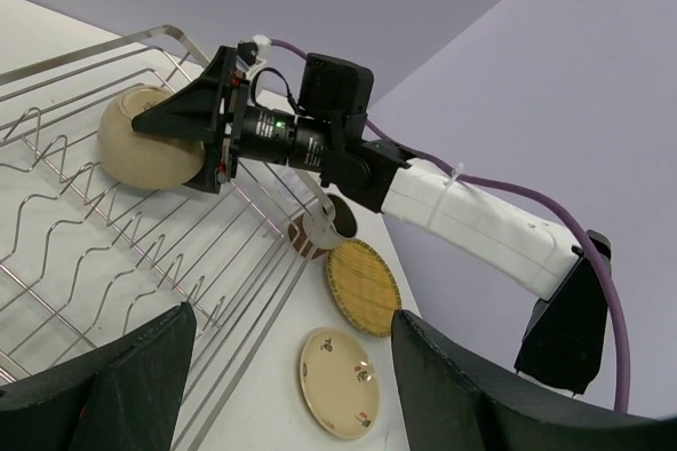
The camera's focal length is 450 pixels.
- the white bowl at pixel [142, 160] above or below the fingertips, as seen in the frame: above
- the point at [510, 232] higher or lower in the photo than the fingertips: higher
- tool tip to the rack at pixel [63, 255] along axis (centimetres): 19.8
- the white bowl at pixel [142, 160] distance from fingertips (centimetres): 36.8
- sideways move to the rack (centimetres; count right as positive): -23.7
